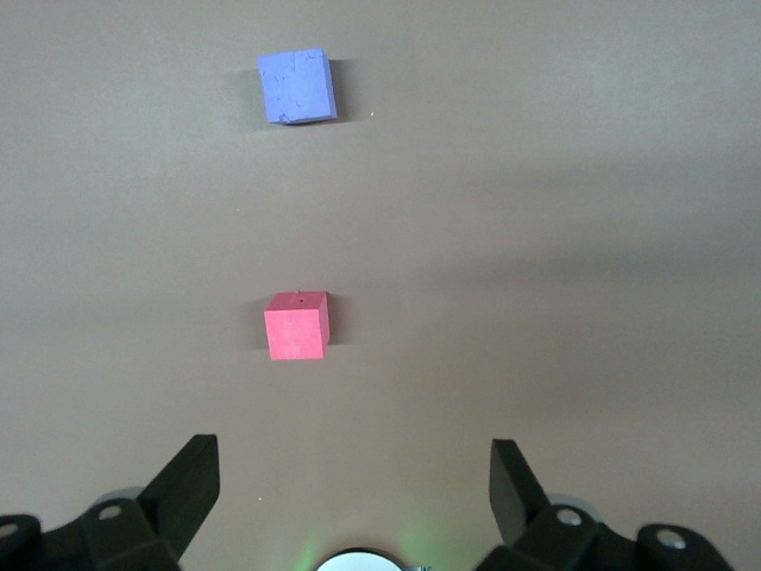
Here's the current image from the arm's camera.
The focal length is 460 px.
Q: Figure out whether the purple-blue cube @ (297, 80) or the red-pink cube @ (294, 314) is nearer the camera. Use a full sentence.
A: Between the red-pink cube @ (294, 314) and the purple-blue cube @ (297, 80), the one that comes first in depth is the purple-blue cube.
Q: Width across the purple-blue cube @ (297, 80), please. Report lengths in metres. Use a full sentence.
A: For the purple-blue cube @ (297, 80), the width is 0.063 m.
